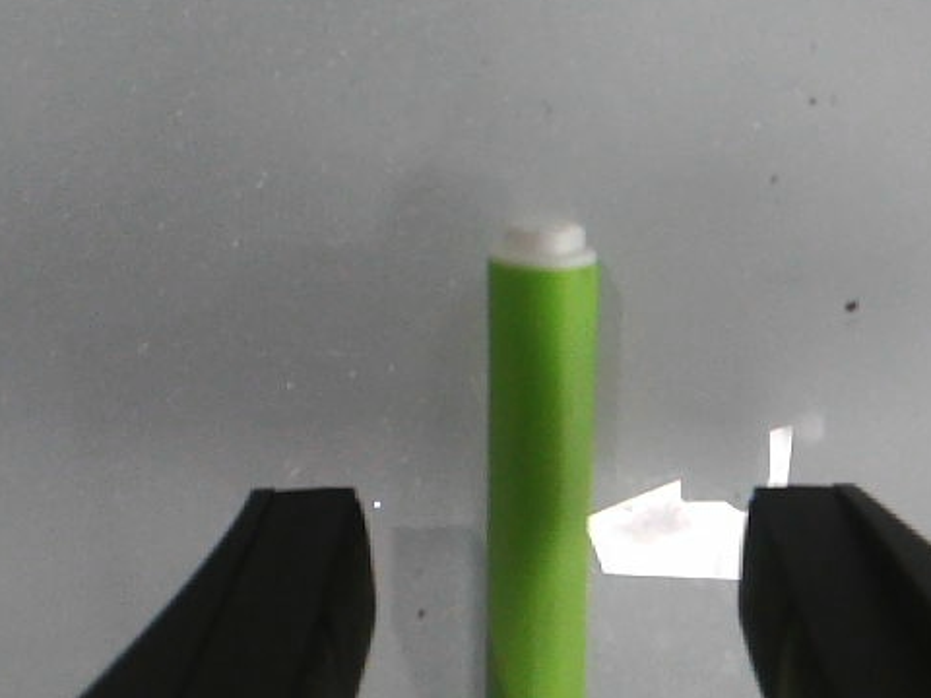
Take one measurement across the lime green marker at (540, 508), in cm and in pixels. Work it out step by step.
True size ≈ 1.6 cm
Endpoints: (488, 508), (591, 509)
Size in the image = √((591 − 488)² + (509 − 508)²) = 103 px
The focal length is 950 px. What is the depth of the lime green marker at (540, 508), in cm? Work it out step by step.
Distance from the camera = focal length × true size / size in the image = 950 × 1.6 / 103 = 14.8 cm
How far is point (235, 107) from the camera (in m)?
0.141
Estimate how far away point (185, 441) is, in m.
0.149
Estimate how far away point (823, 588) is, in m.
0.092
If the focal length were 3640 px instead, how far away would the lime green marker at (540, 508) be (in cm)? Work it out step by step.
Distance from the camera = focal length × true size / size in the image = 3640 × 1.6 / 103 = 56.5 cm
